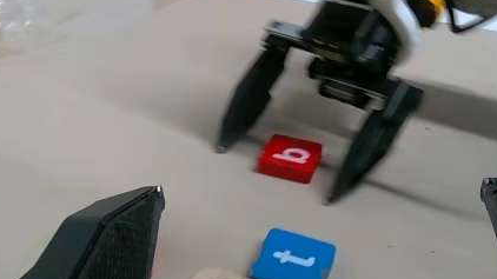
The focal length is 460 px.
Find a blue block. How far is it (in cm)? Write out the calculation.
Position in the image: (296, 261)
Endpoints: (262, 251), (328, 276)
Apparent size = √((328 - 262)² + (276 - 251)²) = 71 px
Physical size ≈ 2.9 cm
Depth = focal length · physical size / apparent size = 460 · 2.9 / 71 = 18.8 cm
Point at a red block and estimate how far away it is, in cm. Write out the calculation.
Position in the image: (287, 158)
Endpoints: (263, 152), (318, 165)
Apparent size = √((318 - 263)² + (165 - 152)²) = 57 px
Physical size ≈ 3.1 cm
Depth = focal length · physical size / apparent size = 460 · 3.1 / 57 = 25.0 cm
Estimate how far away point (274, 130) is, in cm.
28.9
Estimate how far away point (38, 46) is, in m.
0.376
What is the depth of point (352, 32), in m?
0.244
